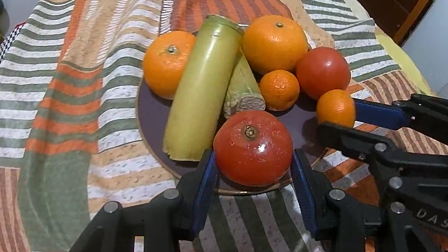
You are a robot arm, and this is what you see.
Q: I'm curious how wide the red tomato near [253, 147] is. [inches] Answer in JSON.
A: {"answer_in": 1.7}
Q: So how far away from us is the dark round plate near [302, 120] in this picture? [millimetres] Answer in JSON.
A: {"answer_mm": 191}
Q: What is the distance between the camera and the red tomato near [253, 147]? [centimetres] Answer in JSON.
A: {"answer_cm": 10.5}
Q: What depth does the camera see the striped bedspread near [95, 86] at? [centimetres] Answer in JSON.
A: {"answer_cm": 18.3}
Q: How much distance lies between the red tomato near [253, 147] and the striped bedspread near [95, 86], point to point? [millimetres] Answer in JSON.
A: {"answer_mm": 199}
